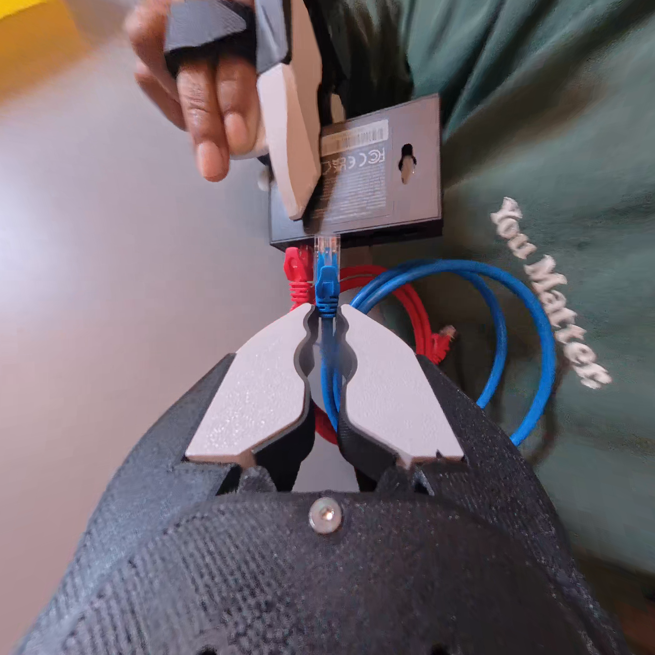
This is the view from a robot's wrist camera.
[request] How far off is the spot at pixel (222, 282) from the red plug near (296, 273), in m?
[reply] 0.103 metres
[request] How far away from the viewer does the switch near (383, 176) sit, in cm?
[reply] 12.0 centimetres
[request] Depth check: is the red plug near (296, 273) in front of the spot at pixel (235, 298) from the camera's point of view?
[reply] yes
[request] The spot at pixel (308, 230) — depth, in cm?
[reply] 13.3 centimetres
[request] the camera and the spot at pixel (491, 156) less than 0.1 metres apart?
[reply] no
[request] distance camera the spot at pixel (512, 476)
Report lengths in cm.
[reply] 6.0 centimetres
